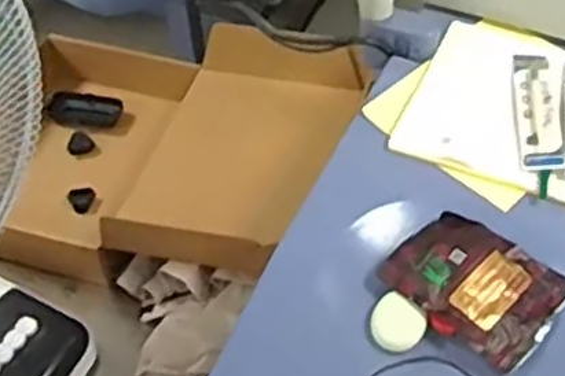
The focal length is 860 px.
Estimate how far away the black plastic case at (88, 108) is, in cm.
135.0
